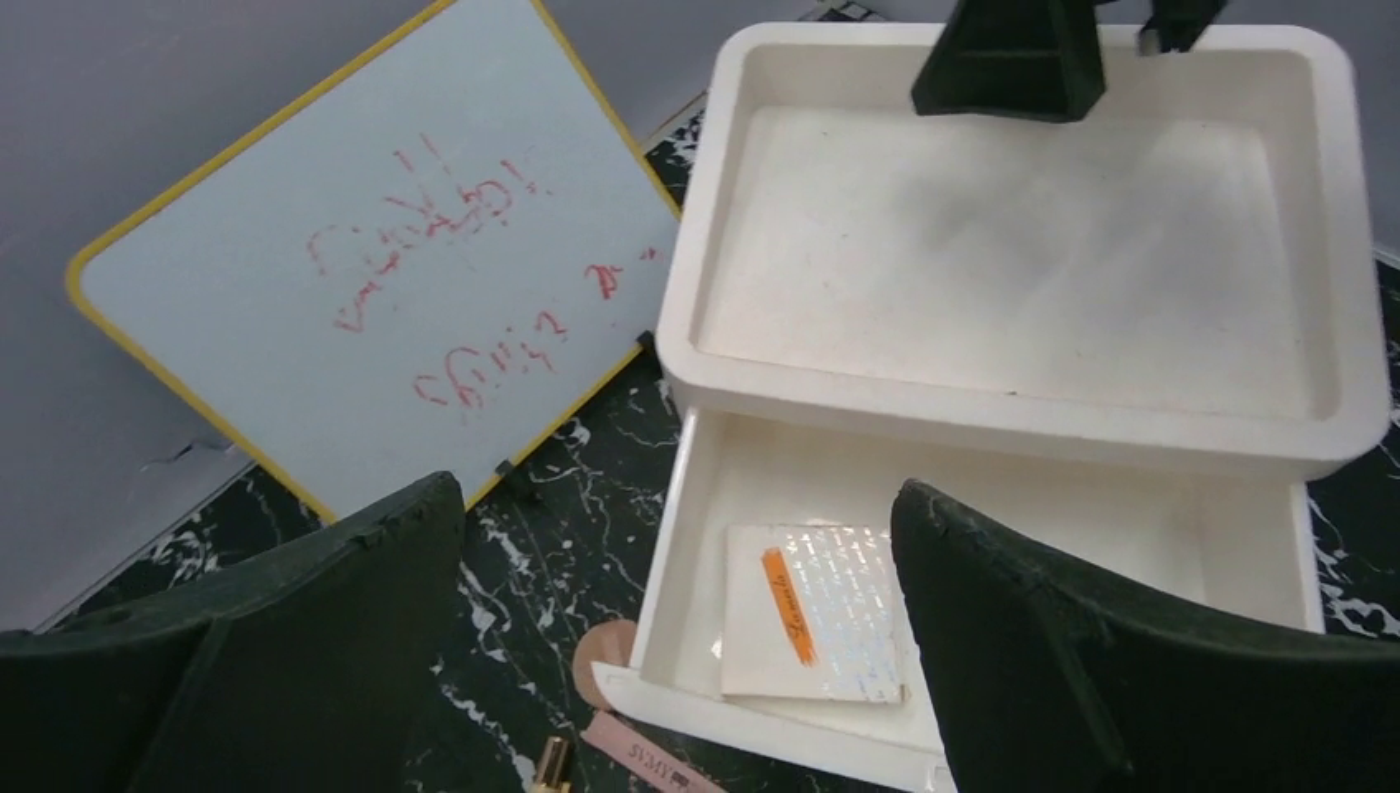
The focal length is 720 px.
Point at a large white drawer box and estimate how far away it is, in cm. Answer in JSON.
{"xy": [694, 248], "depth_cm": 32.0}
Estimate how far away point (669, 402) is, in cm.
58.2
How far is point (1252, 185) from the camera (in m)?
0.317
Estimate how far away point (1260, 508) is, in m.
0.281
